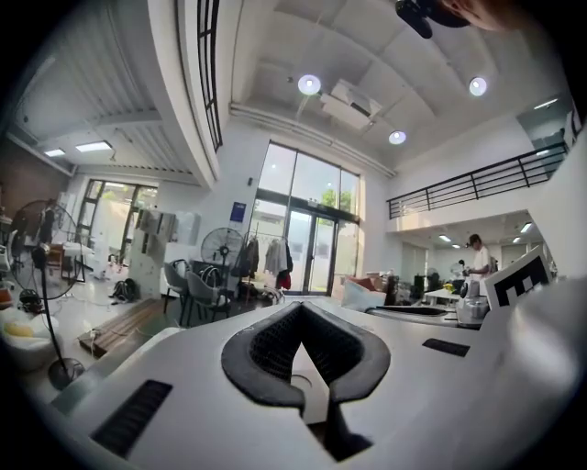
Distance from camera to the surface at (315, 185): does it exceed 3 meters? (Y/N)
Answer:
Y.
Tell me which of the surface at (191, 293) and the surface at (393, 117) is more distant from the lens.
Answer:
surface at (393, 117)
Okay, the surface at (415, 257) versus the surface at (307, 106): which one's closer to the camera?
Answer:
surface at (307, 106)
